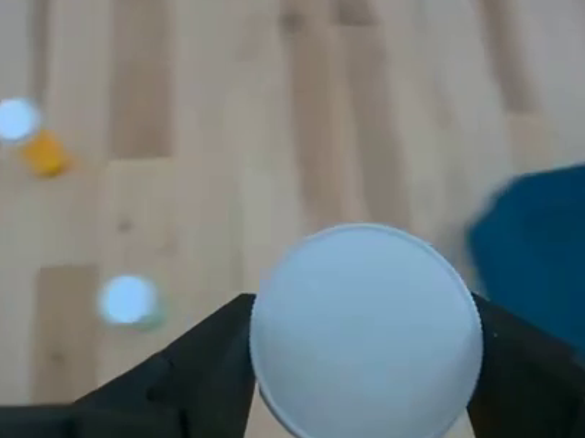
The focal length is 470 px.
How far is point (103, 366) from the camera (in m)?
0.292
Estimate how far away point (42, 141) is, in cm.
28.4
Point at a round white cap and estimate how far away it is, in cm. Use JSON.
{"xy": [128, 298], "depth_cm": 24.6}
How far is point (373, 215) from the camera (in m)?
0.347
